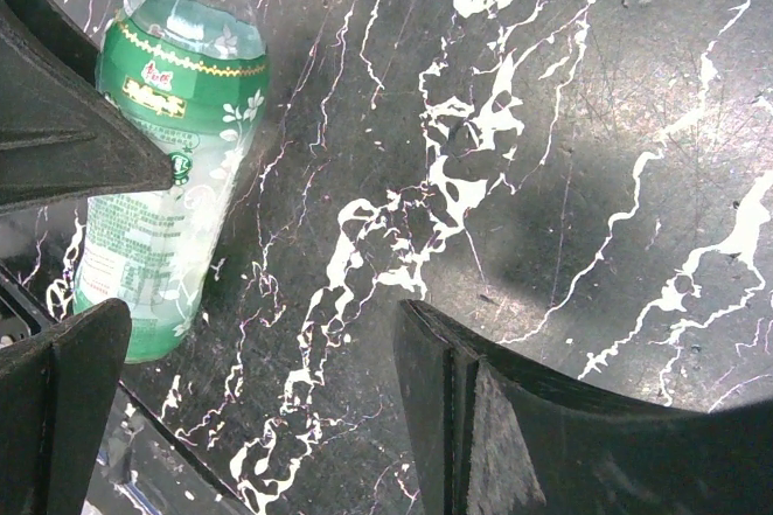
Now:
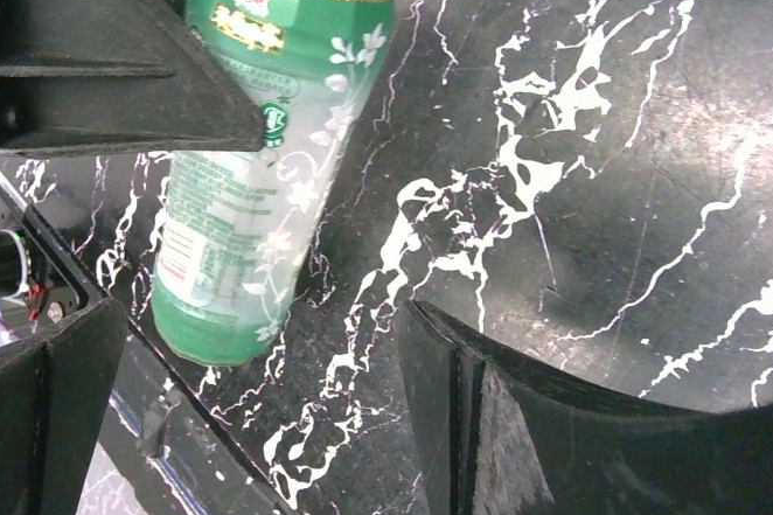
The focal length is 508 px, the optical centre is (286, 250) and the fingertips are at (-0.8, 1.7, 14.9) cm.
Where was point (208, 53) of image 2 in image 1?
[123, 117]
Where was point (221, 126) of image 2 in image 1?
[137, 173]
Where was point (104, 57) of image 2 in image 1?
[36, 128]
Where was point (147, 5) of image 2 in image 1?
[72, 88]
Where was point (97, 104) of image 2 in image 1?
[30, 164]
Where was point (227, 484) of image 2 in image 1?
[197, 502]
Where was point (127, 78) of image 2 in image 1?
[57, 144]
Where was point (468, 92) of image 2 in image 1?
[396, 116]
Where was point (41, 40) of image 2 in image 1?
out of view
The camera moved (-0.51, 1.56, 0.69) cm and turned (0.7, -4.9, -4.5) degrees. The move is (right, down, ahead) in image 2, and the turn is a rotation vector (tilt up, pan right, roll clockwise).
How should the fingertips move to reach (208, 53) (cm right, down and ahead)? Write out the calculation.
Match in image 1: (123, 117)
Lens distortion: small
Corrected for the turn = (123, 117) rotated by (-0.7, 4.9, 4.5) degrees = (180, 116)
Parallax in y = 116 - 53 = 63 px
Pixels from centre = 116 - 250 = -134 px
Depth = (focal length * move down - pixels from centre * move ahead) / parallax = (508 * 1.56 - (-134) * 0.69) / 63 = (792.48 - (-92.46)) / 63 = 884.94 / 63 = 14.0 cm
Right of the camera = (x - centre x) * depth / focal length = (208 - 286) * 14.0 / 508 = -2.1 cm
Down from the camera = (y - centre y) * depth / focal length = (53 - 250) * 14.0 / 508 = -5.4 cm
From the fingertips = (right, down, depth) - fingertips = (-2.1, -5.4, 14.0) - (-0.8, 1.7, 14.9) = (-1.3, -7.1, -0.9) cm
Between the fingers? no
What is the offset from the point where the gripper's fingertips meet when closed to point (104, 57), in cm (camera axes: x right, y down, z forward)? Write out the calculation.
Match in image 1: (36, 128)
Lens distortion: small
Corrected for the turn = (36, 128) rotated by (-0.7, 4.9, 4.5) degrees = (98, 122)
Parallax in y = 122 - 57 = 65 px
Pixels from centre = 122 - 250 = -128 px
Depth = (focal length * move down - pixels from centre * move ahead) / parallax = (508 * 1.56 - (-128) * 0.69) / 65 = (792.48 - (-88.32)) / 65 = 880.8 / 65 = 13.6 cm
Right of the camera = (x - centre x) * depth / focal length = (104 - 286) * 13.6 / 508 = -4.9 cm
Down from the camera = (y - centre y) * depth / focal length = (57 - 250) * 13.6 / 508 = -5.2 cm
From the fingertips = (right, down, depth) - fingertips = (-4.9, -5.2, 13.6) - (-0.8, 1.7, 14.9) = (-4.1, -6.9, -1.3) cm
Between the fingers? no
